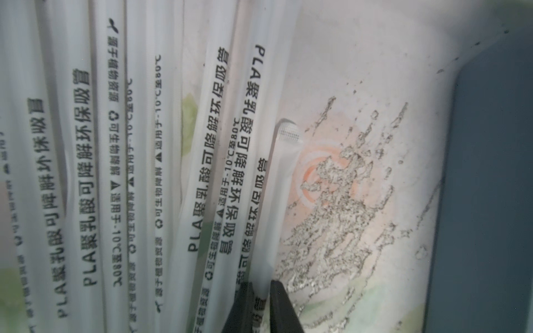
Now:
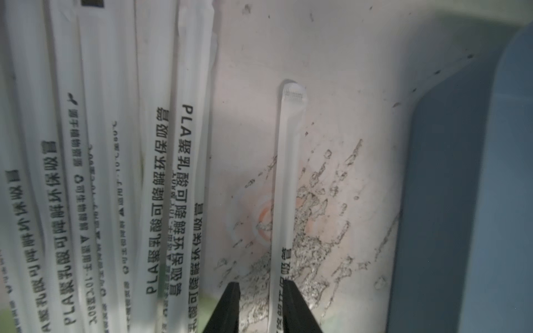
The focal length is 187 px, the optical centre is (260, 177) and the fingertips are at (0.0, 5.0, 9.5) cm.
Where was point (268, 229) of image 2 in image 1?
[313, 189]
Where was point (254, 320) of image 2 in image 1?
[293, 289]
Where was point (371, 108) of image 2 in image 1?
[416, 72]
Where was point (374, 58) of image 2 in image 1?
[421, 23]
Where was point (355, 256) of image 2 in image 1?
[398, 223]
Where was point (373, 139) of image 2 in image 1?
[417, 103]
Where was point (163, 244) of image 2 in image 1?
[211, 198]
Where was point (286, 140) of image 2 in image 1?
[335, 96]
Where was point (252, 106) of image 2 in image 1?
[304, 57]
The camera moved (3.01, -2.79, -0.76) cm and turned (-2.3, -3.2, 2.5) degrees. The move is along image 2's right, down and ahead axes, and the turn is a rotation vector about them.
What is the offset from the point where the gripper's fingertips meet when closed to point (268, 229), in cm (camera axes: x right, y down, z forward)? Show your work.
In image 1: (313, 189)
Lens distortion: small
Without the rotation = (313, 189) rotated by (2.3, 3.2, -2.5) degrees = (325, 179)
Shift in x = 325 − 268 = 57 px
Pixels from centre = 325 − 260 = 65 px
Depth = (focal length × move right − pixels from centre × move ahead) ÷ shift = (187 × 3.01 − 65 × (-0.76)) ÷ 57 = (562.87 − (-49.4)) ÷ 57 = 612.27 ÷ 57 = 10.7 cm
Right of the camera ≈ 0.5 cm
Down from the camera ≈ 2.7 cm
From the fingertips = (right, down, depth) − fingertips = (0.5, 2.7, 10.7) − (0.0, 5.0, 9.5) = (0.5, -2.3, 1.2) cm
Between the fingers? no
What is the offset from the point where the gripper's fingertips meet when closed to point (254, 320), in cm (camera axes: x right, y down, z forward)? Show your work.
In image 1: (293, 289)
Lens distortion: small
Without the rotation = (293, 289) rotated by (2.3, 3.2, -2.5) degrees = (308, 279)
Shift in x = 308 − 254 = 54 px
Pixels from centre = 308 − 260 = 48 px
Depth = (focal length × move right − pixels from centre × move ahead) ÷ shift = (187 × 3.01 − 48 × (-0.76)) ÷ 54 = (562.87 − (-36.48)) ÷ 54 = 599.35 ÷ 54 = 11.1 cm
Right of the camera ≈ -0.4 cm
Down from the camera ≈ 7.9 cm
From the fingertips = (right, down, depth) − fingertips = (-0.4, 7.9, 11.1) − (0.0, 5.0, 9.5) = (-0.4, 2.9, 1.6) cm
Between the fingers? no
